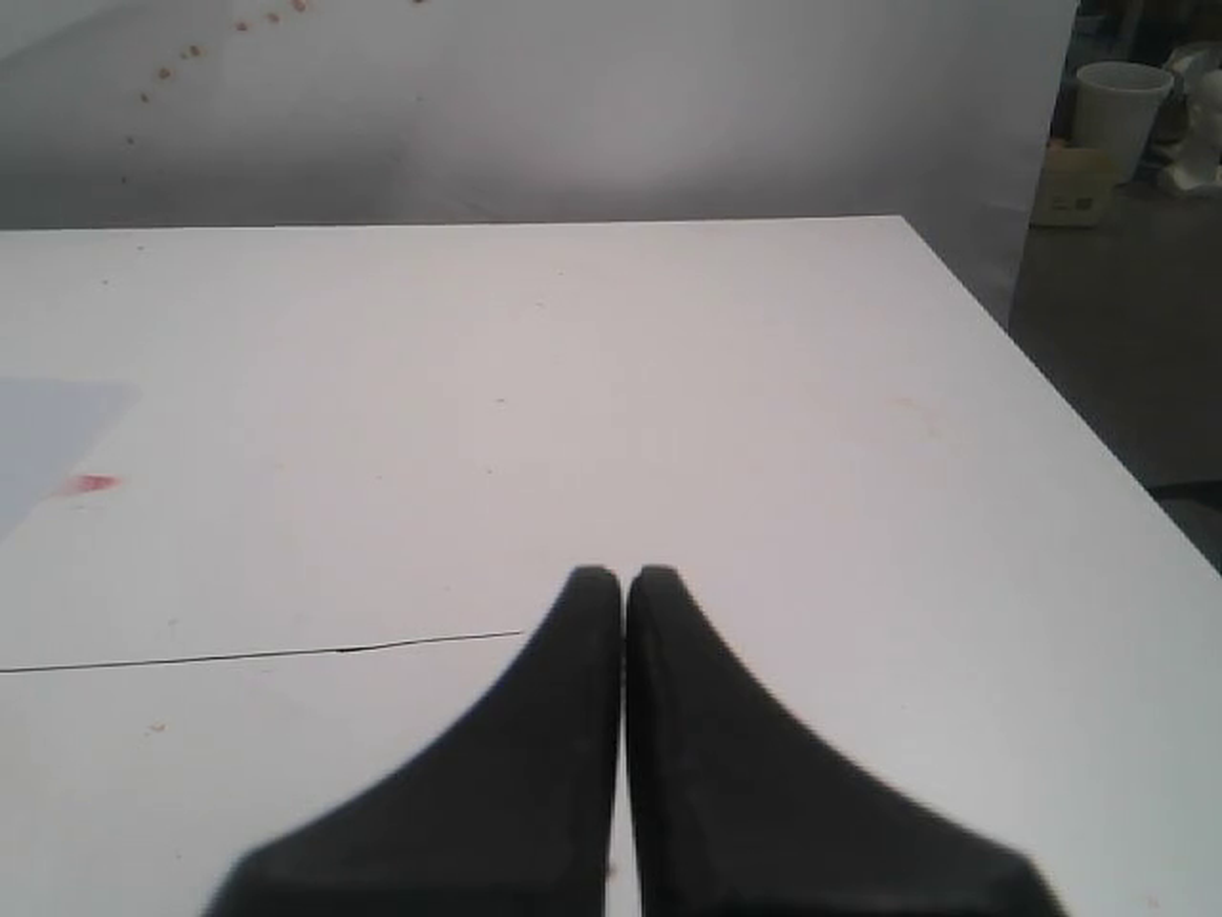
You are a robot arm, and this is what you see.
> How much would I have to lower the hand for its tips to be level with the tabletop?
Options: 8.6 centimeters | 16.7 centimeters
16.7 centimeters
